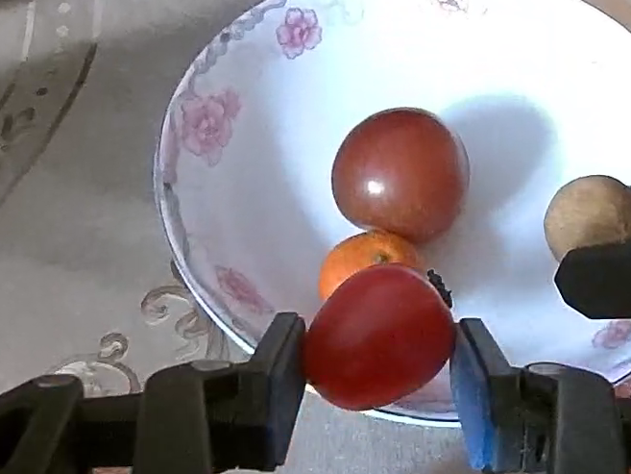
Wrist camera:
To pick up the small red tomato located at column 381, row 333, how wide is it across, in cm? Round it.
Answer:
Close to 3 centimetres.
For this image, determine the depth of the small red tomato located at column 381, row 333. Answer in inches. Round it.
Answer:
Looks like 6 inches.
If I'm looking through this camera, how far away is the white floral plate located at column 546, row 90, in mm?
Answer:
271 millimetres.
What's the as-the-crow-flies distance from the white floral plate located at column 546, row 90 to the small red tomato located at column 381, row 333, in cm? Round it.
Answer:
About 15 centimetres apart.
